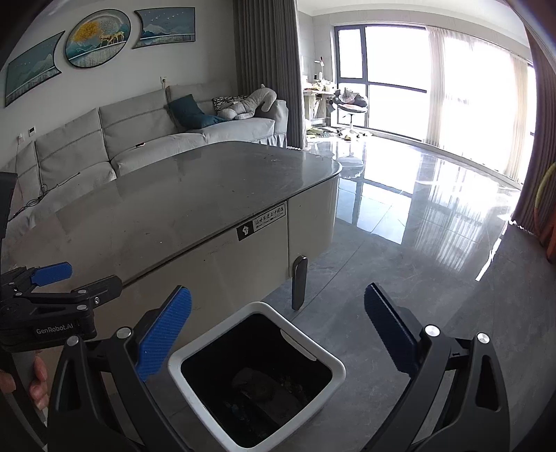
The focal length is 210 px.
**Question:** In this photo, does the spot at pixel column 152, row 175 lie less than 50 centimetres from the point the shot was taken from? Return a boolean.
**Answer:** false

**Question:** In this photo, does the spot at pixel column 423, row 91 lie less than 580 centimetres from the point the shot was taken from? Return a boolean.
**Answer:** true

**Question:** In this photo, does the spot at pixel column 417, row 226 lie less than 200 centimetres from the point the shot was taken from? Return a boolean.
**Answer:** true

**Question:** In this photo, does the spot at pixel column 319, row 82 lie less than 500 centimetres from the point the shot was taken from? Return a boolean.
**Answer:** true

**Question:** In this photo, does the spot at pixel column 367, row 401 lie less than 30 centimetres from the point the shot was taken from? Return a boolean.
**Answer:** false

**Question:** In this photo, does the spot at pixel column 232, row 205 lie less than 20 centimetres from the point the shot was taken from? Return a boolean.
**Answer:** false

